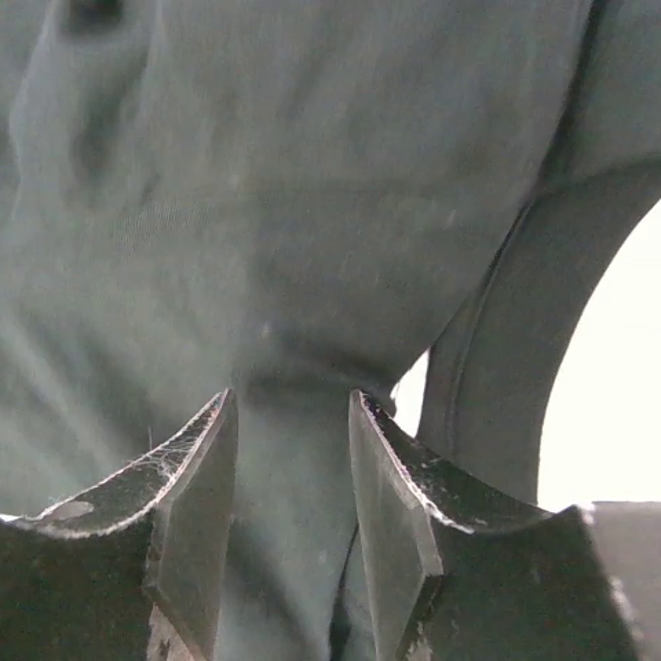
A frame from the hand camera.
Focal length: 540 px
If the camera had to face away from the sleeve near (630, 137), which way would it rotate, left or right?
left
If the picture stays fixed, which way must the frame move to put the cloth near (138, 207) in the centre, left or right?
left
